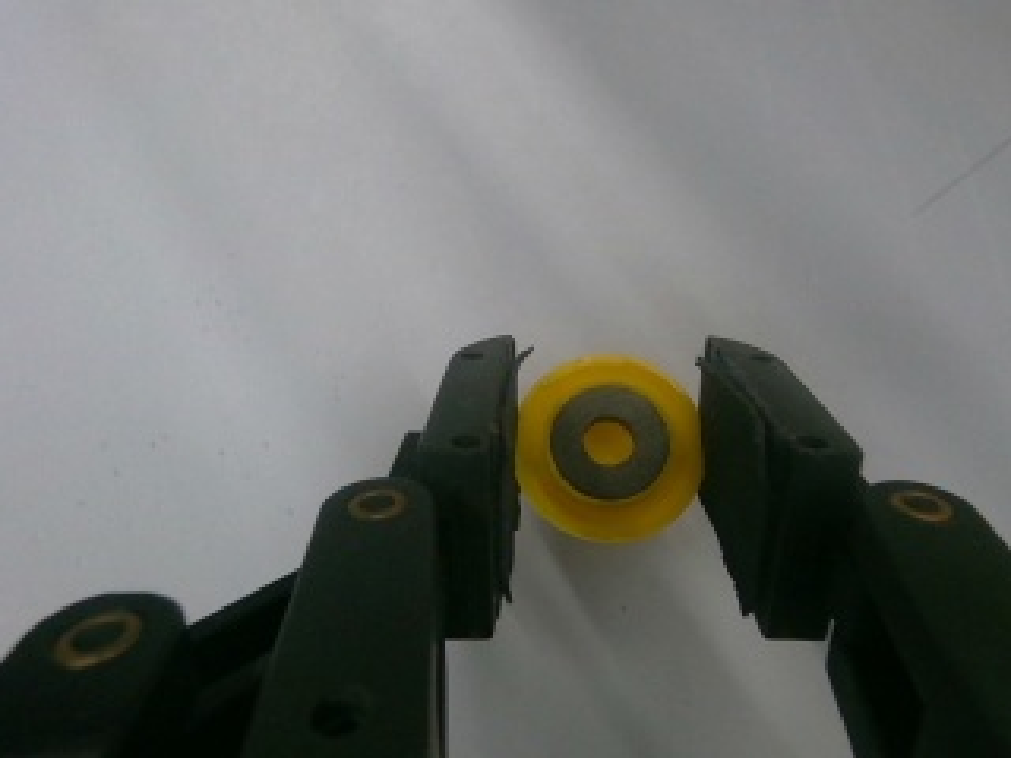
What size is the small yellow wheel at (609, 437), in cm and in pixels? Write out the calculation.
Real span: about 2.4 cm
Edges: (609, 355), (609, 541)
Span in pixels = 541 - 355 = 186 px
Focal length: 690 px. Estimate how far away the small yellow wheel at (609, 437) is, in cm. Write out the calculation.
Depth = focal length * real span / span in pixels = 690 * 2.4 / 186 = 8.9 cm
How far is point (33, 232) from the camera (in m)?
0.140
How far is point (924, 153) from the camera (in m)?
0.150
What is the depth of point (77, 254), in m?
0.138
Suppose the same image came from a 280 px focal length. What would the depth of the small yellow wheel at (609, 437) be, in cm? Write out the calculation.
Depth = focal length * real span / span in pixels = 280 * 2.4 / 186 = 3.6 cm
